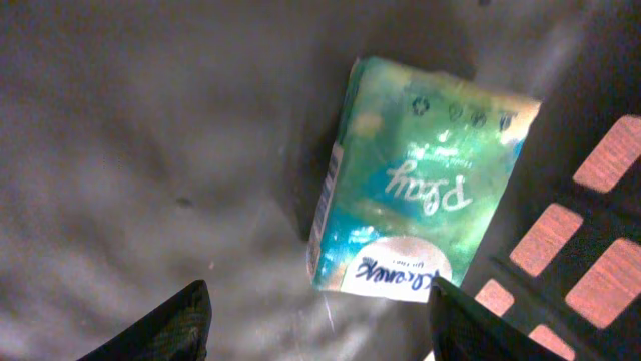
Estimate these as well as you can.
**fingers -> the green packet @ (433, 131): lateral, vertical, depth?**
Right by 3.1 cm, up by 4.6 cm, forward by 1.2 cm

